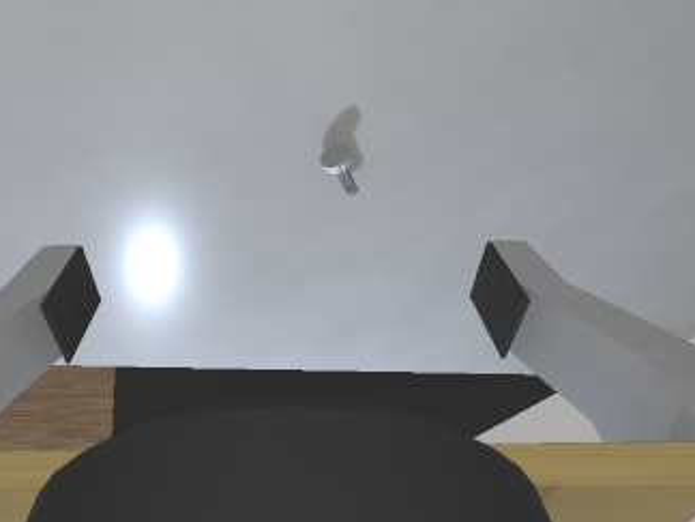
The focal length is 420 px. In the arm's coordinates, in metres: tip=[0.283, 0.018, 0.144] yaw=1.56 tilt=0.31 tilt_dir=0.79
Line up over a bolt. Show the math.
Bolt: at (337, 164)
Going straight down, the gripper lands at: (239, 111)
Error right in the picture ≈ 0.039 m
Error up in the picture ≈ -0.025 m
Picture right, in the arm's axes = (cos(yaw), sin(yaw)) = (cos(1.56), sin(1.56)) = (0.011, 1.000)
Picture up, in the arm's axes = (-sin(yaw), cos(yaw)) = (-1.000, 0.011)
Move = error right · picture right + error up · picture up = 0.039 · (0.011, 1.000) + (-0.025) · (-1.000, 0.011) = (0.025, 0.039) m
New position = tip + move = (0.283, 0.018) + (0.025, 0.039) = (0.308, 0.057) m
Distance to move = √(0.025² + 0.039²) = 0.046 m
Lined up before the move (within 0.02 m)? 0.046 ≥ 0.02, so no
